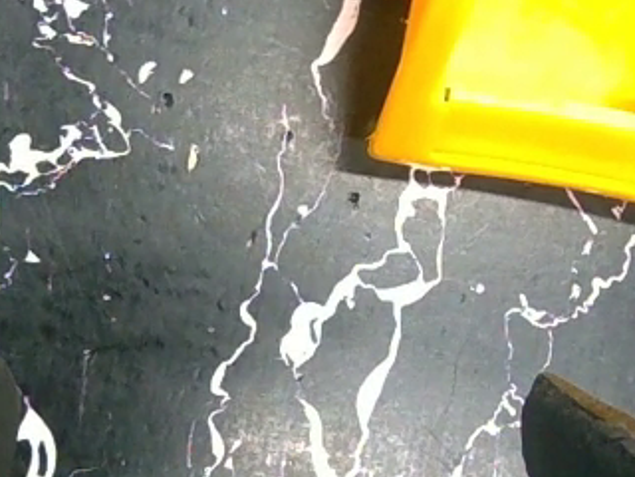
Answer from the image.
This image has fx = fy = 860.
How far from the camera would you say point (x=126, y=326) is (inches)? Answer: 10.1 inches
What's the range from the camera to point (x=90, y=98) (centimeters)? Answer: 25.5 centimeters
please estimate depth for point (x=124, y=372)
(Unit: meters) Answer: 0.258 meters
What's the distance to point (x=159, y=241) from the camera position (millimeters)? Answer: 259 millimeters
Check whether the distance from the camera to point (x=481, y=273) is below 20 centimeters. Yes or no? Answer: No
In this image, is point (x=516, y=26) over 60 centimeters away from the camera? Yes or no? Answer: No
